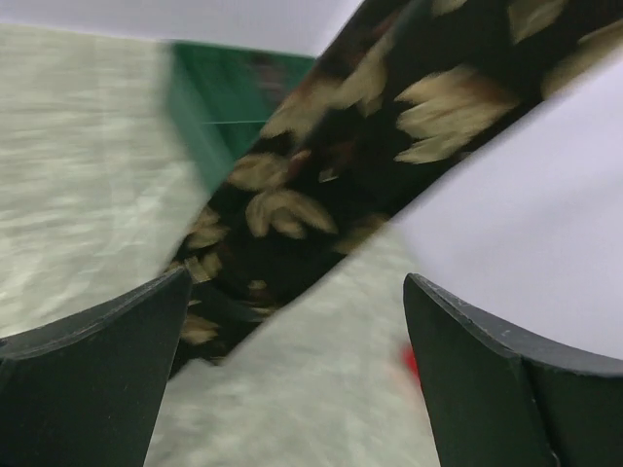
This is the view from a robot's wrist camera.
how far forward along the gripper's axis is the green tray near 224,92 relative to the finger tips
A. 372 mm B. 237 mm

A

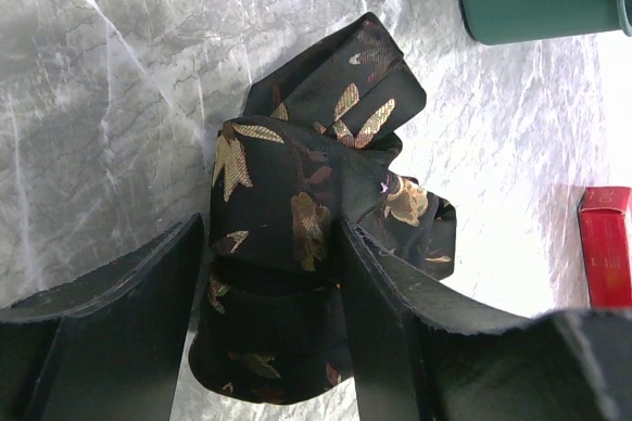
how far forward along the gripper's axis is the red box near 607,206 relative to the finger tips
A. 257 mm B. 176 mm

B

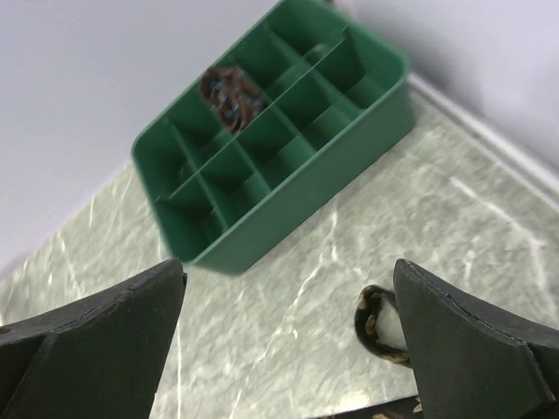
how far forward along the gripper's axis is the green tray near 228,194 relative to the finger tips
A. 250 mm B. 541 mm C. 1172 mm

A

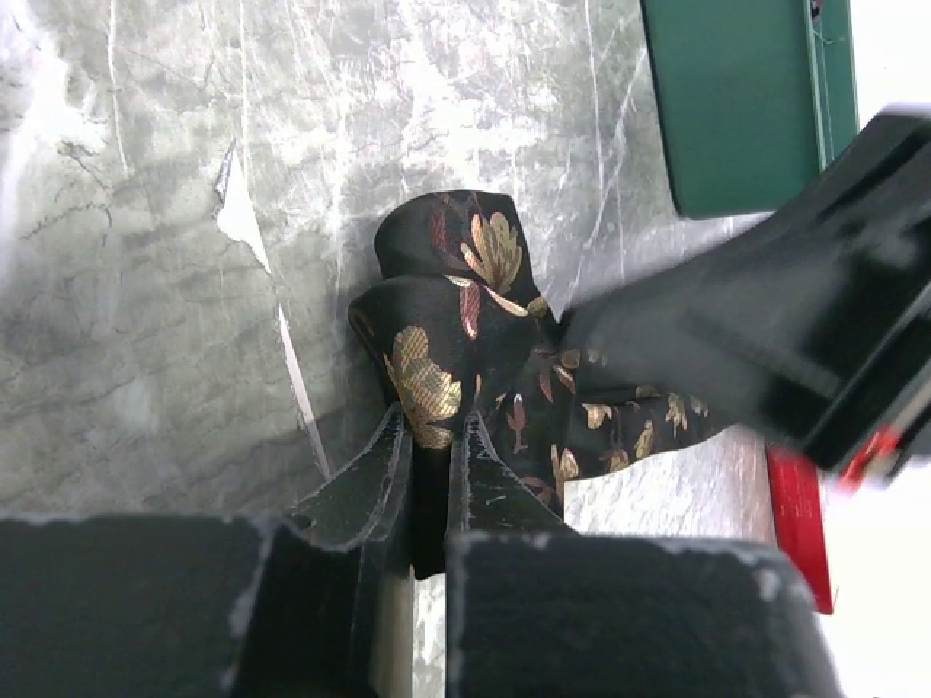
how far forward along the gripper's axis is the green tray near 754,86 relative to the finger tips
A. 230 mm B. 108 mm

A

